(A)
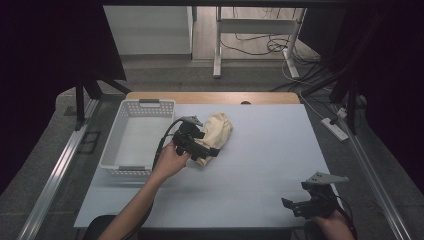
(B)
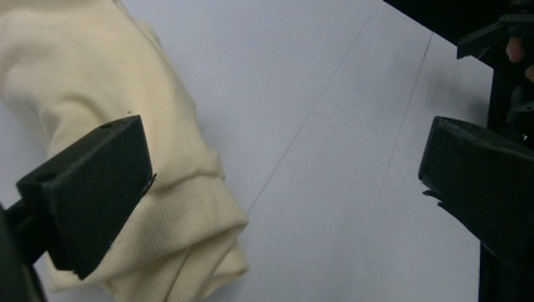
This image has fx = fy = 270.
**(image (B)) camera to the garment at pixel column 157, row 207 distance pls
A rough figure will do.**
5 inches.

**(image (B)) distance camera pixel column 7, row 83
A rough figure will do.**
5 inches.

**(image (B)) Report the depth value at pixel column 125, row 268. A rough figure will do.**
5 inches.

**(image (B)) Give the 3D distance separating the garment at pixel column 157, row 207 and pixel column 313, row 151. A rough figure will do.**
6 inches.

